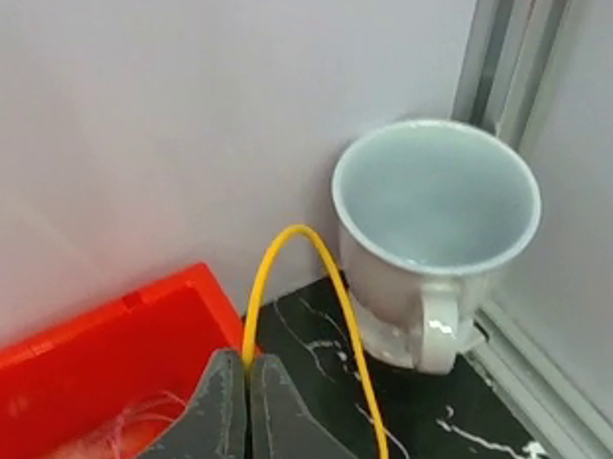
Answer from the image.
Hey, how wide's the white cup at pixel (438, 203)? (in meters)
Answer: Somewhere near 0.073 meters.
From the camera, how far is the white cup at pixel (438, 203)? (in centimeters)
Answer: It's 34.7 centimeters away.
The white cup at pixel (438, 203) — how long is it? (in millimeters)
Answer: 115 millimeters.
